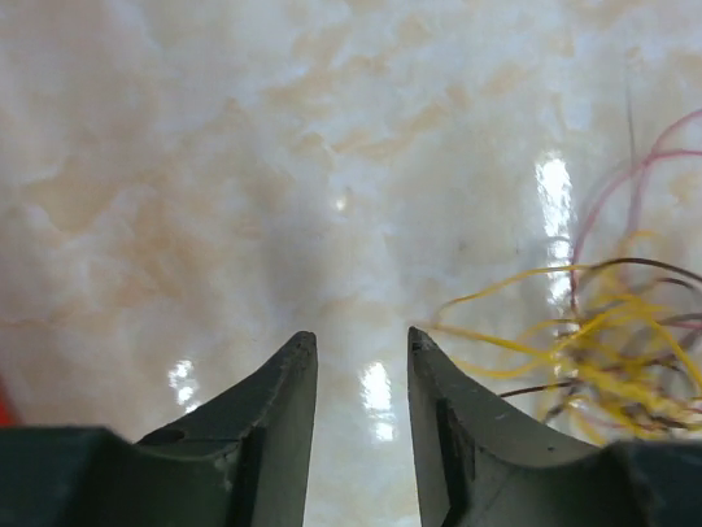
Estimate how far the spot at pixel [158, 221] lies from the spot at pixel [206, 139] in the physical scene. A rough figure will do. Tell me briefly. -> Straight line: 4 cm.
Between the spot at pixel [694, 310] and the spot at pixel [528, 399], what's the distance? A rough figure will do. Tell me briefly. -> They're about 8 cm apart.
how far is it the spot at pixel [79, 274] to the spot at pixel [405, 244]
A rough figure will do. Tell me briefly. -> The distance is about 14 cm.
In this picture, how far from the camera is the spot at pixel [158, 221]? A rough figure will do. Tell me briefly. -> Looks like 22 cm.
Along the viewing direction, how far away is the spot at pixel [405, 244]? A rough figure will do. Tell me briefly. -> I'd estimate 22 cm.
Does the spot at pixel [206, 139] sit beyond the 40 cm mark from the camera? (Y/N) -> N
